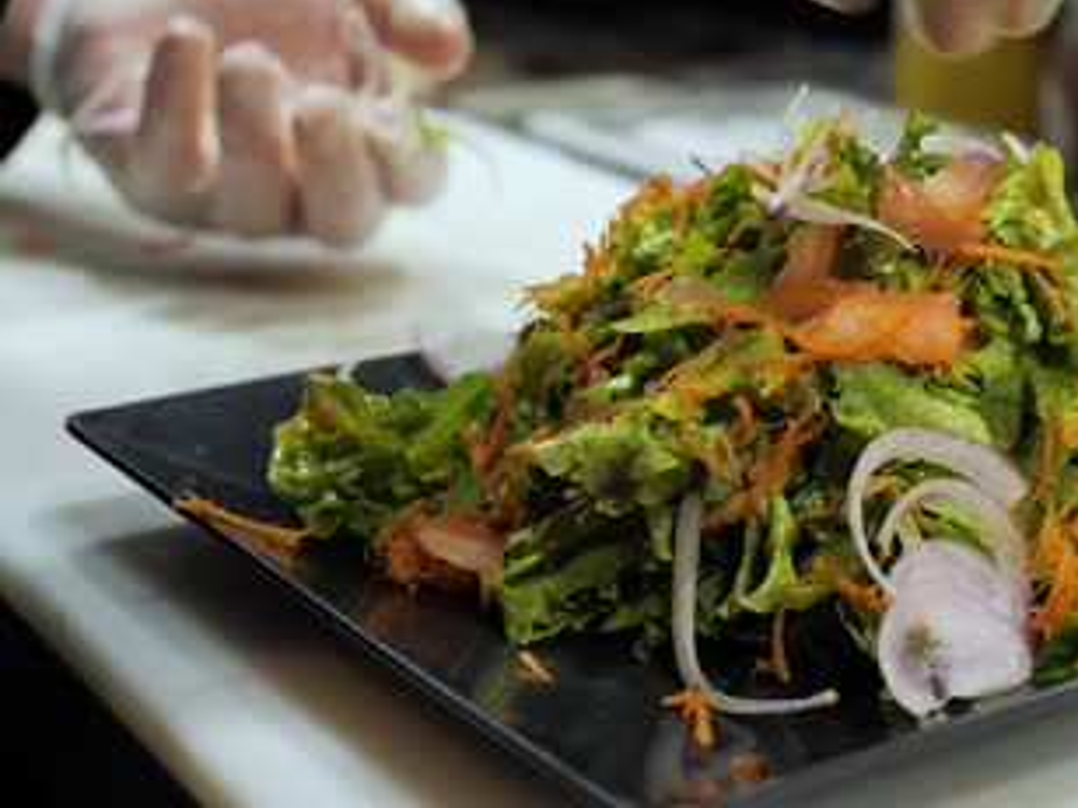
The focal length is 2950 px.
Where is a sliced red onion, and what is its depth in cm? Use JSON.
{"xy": [687, 624], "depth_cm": 54.6}
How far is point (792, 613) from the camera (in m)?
0.554
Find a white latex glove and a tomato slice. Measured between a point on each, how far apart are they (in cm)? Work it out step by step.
White latex glove: pixel (250, 71), depth ≈ 82.5 cm
Tomato slice: pixel (887, 327), depth ≈ 56.4 cm
Gap in the image plane ≈ 18.7 cm
Depth gap = 82.5 - 56.4 = 26.1 cm
Distance = sqrt(gap in the image plane^2 + depth gap^2) = sqrt(18.7^2 + 26.1^2) = 32.1 cm
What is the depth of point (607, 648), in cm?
55.8
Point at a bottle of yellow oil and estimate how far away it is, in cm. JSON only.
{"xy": [967, 82], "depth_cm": 112.4}
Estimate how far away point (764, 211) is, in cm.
59.0
